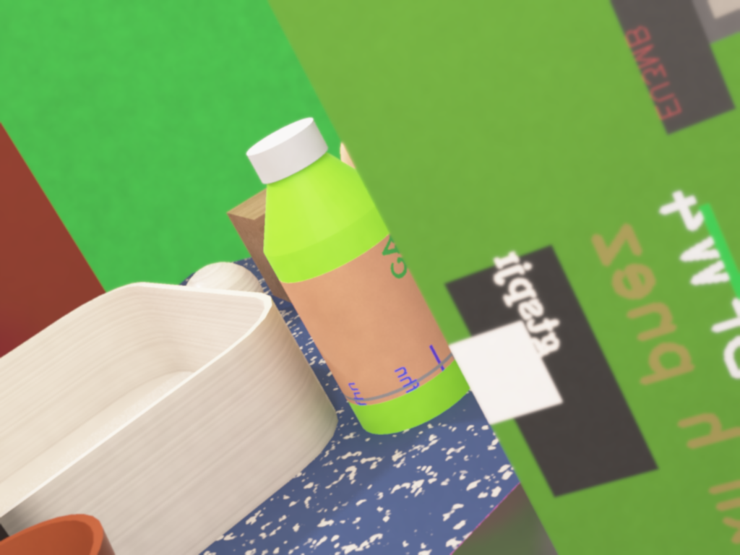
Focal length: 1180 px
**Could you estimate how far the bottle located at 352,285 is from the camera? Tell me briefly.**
0.465 meters, roughly.

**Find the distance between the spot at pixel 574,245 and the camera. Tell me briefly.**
Close to 0.209 meters.

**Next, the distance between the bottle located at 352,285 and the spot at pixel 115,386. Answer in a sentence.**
They're about 0.278 meters apart.

